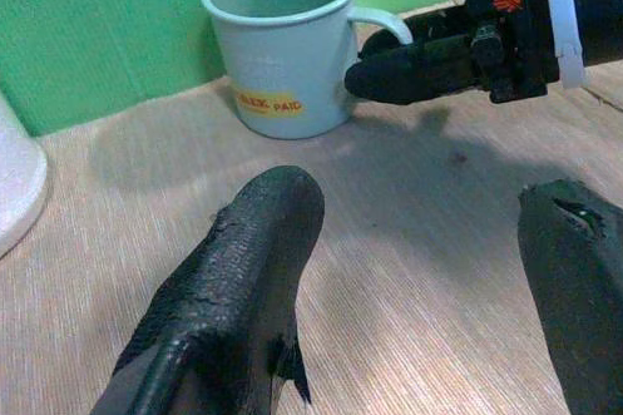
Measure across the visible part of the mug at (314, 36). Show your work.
Actual size ~ 9.7 cm
Endpoints: (225, 67), (387, 12)
Apparent size = sqrt((387 - 225)**2 + (67 - 12)**2) = 171 px
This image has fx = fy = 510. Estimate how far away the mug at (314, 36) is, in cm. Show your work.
Distance from the camera = focal length * actual size / apparent size = 510 * 9.7 / 171 = 28.9 cm
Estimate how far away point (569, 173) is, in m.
0.27
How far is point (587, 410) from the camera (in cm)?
7.4
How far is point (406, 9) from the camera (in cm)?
41.5
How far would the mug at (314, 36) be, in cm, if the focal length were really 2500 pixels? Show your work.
Distance from the camera = focal length * actual size / apparent size = 2500 * 9.7 / 171 = 141.8 cm
